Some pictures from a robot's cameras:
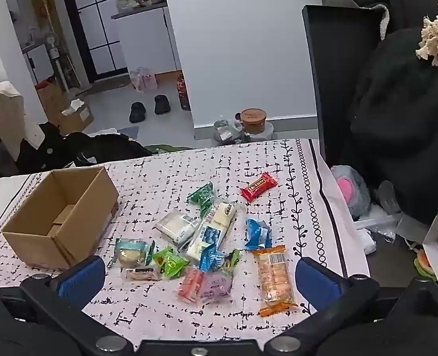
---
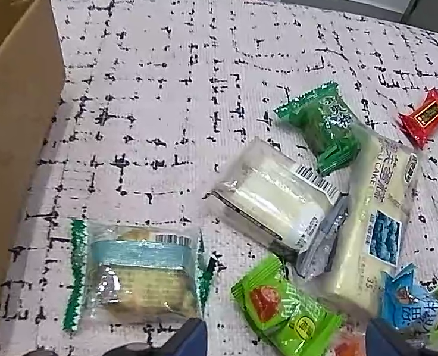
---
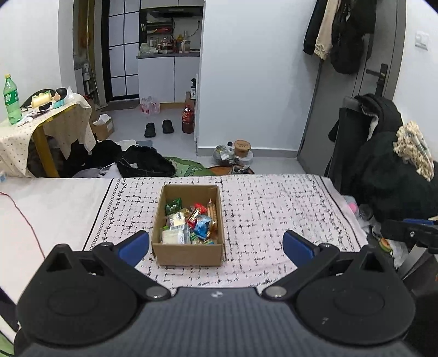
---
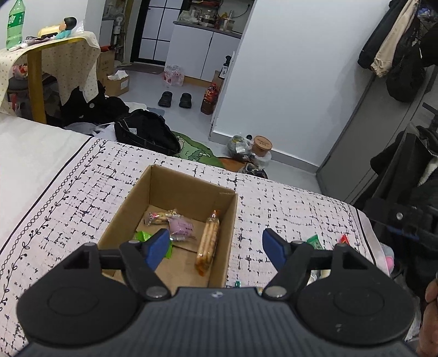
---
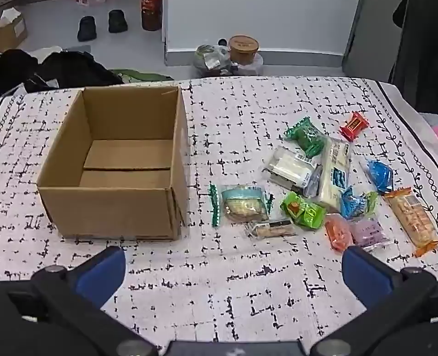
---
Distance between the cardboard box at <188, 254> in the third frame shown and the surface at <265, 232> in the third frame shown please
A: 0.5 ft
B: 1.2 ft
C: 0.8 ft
C
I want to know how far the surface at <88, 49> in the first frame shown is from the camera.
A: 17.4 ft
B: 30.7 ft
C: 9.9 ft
C
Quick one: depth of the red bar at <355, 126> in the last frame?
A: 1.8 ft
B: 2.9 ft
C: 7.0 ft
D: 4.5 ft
A
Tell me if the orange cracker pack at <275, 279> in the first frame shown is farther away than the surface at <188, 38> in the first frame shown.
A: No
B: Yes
A
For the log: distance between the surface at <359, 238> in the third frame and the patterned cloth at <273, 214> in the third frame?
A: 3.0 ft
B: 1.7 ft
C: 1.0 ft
C
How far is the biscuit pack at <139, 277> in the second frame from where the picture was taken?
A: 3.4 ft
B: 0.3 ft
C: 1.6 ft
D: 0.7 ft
D
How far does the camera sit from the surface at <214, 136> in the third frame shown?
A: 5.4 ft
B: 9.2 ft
A
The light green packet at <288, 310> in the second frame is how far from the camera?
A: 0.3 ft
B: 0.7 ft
B
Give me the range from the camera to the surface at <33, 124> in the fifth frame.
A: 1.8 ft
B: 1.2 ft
A
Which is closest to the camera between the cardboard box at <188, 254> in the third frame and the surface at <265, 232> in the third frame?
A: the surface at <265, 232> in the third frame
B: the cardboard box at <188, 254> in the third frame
B
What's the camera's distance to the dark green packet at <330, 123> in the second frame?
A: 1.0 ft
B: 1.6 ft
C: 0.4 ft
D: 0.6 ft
A
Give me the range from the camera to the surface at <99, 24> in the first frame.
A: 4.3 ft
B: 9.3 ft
B
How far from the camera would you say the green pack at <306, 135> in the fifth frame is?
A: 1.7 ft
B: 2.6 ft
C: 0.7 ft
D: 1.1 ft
A
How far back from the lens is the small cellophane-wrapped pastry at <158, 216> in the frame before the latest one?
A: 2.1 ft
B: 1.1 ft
B
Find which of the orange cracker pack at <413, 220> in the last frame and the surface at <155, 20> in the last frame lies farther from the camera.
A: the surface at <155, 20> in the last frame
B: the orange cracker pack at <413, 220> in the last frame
A
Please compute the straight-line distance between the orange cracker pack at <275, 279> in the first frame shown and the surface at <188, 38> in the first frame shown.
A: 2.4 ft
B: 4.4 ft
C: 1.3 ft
B
